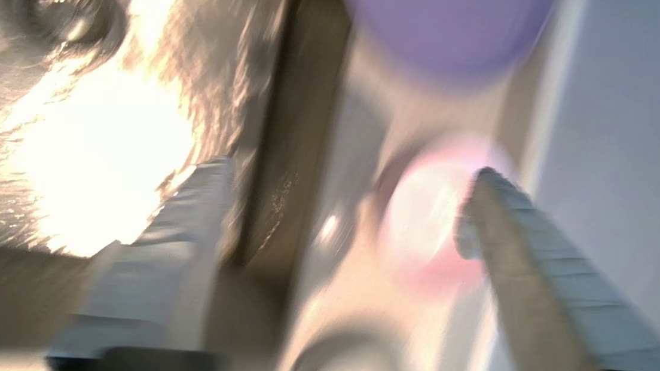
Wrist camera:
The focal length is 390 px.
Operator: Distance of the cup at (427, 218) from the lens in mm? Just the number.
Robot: 357
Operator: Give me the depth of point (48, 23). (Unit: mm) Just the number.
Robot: 416
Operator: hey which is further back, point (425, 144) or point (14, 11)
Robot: point (14, 11)
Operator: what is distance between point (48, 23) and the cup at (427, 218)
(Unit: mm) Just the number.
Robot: 456
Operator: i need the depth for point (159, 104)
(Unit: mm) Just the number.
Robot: 464
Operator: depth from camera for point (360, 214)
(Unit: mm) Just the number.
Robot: 339
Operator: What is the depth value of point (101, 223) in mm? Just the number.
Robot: 443
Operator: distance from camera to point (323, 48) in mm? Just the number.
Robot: 365
